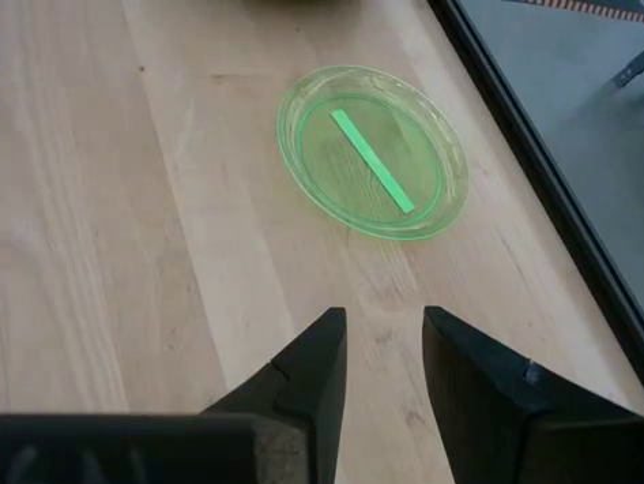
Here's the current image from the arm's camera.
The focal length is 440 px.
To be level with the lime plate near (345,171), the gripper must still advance two hundred twenty-nine millimetres.
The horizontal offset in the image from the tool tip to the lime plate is seven millimetres left.
